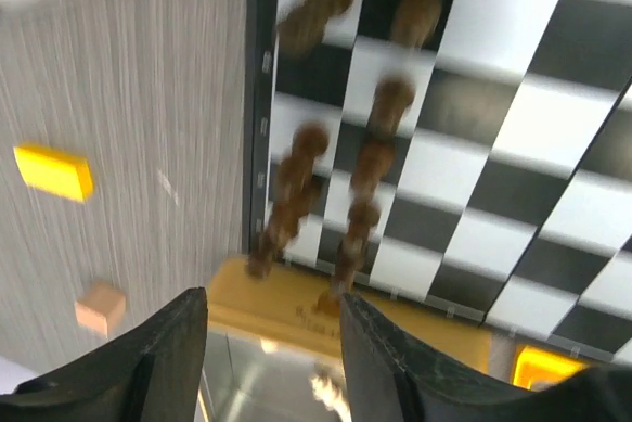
the corner square located at (600, 33) left/right of gripper: right
fingers to the corner square located at (600, 33) forward along the approach axis: 6.7 cm
